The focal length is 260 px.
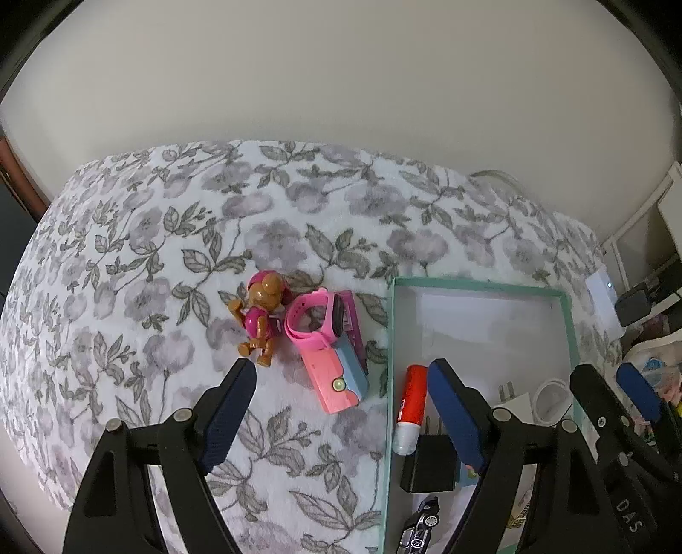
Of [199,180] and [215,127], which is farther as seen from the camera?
[215,127]

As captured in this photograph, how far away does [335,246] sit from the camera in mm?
273

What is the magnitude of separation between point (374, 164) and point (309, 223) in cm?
13.9

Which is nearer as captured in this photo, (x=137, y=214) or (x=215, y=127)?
(x=137, y=214)

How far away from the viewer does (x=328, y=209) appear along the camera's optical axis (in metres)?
0.295

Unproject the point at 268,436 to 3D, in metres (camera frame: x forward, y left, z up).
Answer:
(0.197, 0.062, -0.124)

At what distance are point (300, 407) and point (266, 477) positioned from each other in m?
0.074

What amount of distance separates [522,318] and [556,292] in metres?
0.060

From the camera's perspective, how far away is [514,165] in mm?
320

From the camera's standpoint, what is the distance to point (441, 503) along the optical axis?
169 millimetres

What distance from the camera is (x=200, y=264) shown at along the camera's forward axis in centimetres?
26.2

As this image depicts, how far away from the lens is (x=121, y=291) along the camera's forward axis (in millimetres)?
243

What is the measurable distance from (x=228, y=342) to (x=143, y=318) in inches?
4.54

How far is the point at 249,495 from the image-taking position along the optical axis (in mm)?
170

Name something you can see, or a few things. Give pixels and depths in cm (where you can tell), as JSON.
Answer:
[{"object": "pink watch", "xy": [315, 318], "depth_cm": 24.2}, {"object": "toy car", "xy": [420, 526]}, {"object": "red glue stick", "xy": [411, 407], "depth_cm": 18.3}, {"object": "pink-and-blue toy", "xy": [339, 376], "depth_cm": 19.8}, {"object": "teal-rimmed white box", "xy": [567, 315]}, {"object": "black charger", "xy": [428, 462], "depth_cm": 16.6}]

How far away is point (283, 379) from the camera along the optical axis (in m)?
0.218

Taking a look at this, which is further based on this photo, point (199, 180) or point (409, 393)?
point (199, 180)

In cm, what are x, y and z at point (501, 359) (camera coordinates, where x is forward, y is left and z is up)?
(22.7, -16.7, -6.9)
